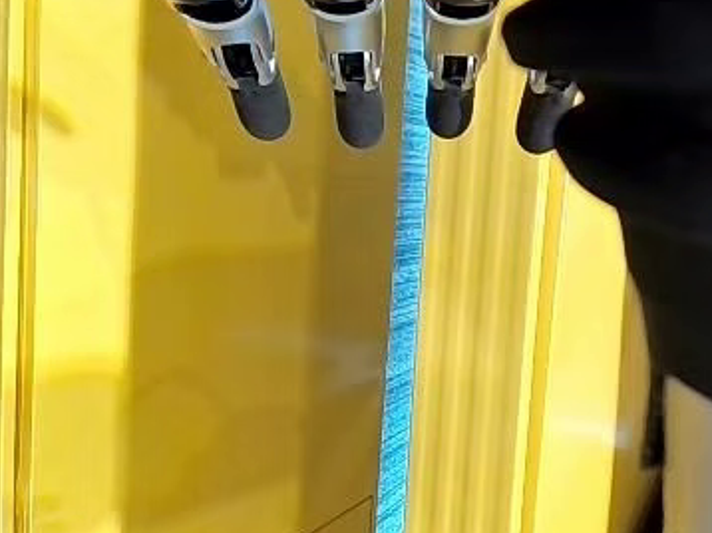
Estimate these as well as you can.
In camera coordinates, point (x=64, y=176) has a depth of 40.2 centimeters.
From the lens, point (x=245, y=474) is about 56.5 centimeters away.
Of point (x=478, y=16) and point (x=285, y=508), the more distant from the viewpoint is point (x=285, y=508).
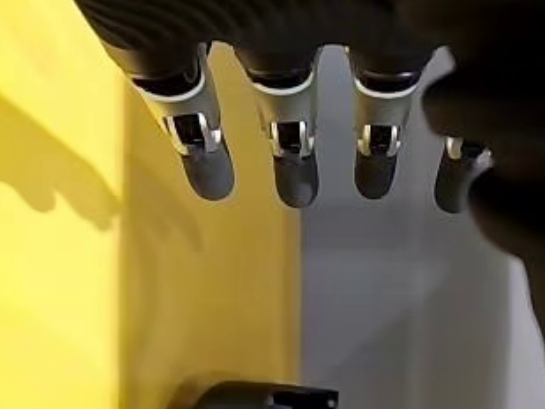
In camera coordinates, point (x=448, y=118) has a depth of 6.4 centimeters.
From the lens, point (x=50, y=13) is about 18.6 centimeters away.
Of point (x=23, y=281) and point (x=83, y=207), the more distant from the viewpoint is point (x=83, y=207).
